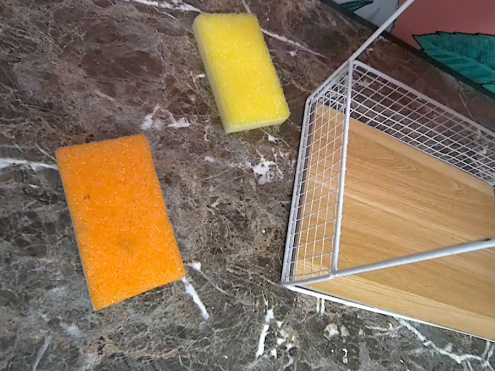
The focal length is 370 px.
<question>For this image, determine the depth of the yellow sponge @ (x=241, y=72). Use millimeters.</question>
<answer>371 mm.</answer>
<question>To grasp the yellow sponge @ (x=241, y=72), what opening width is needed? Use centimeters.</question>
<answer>7.0 cm.</answer>
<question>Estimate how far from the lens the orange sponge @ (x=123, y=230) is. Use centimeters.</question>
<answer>28.2 cm.</answer>
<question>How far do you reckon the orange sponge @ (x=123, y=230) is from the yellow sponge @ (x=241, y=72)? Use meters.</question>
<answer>0.183 m.</answer>
